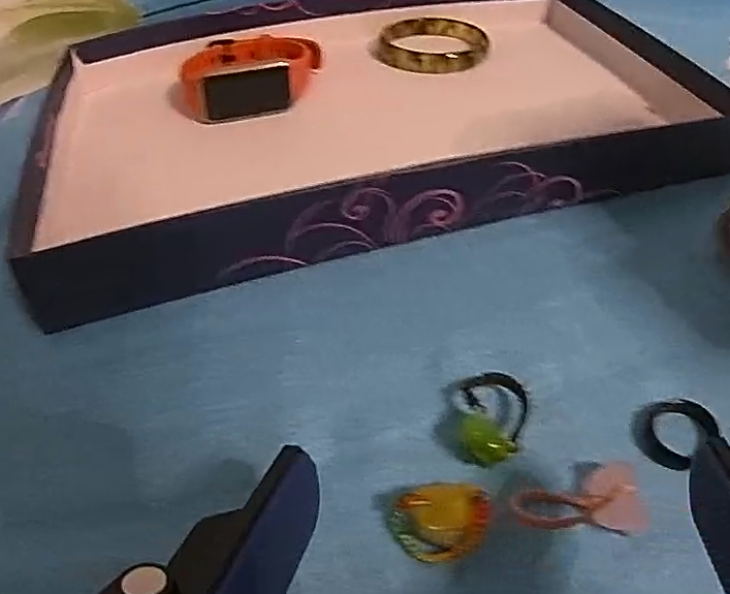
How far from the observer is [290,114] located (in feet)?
0.92

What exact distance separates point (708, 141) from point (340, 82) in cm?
17.6

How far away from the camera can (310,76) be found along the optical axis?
297mm

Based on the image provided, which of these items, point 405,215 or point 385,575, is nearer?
point 385,575

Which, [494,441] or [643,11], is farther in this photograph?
[643,11]

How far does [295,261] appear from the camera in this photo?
207mm

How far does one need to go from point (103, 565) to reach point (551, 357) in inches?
5.32

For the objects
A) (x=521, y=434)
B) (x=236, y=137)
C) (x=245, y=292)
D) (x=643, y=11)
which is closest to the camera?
(x=521, y=434)

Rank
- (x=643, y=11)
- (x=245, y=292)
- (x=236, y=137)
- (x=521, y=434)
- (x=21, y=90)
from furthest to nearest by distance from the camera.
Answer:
(x=643, y=11) → (x=21, y=90) → (x=236, y=137) → (x=245, y=292) → (x=521, y=434)

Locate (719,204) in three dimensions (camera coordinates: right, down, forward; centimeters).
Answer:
(14.3, -3.9, 22.9)

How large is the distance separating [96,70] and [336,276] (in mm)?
206

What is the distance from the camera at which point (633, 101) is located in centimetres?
29.1

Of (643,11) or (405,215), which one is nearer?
(405,215)

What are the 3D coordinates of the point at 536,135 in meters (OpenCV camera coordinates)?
(0.073, -0.071, 0.265)

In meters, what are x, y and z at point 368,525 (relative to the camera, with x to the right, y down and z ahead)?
(-0.001, 0.054, 0.144)

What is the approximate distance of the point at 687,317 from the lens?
7.28 inches

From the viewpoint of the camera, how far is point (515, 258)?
209mm

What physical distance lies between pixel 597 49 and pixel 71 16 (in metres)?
0.33

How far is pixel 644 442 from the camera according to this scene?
15.4 cm

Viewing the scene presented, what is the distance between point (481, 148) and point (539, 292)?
87 millimetres

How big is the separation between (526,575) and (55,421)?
0.14m

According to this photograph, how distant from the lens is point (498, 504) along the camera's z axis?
0.14 meters

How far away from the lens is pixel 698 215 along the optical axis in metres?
0.22
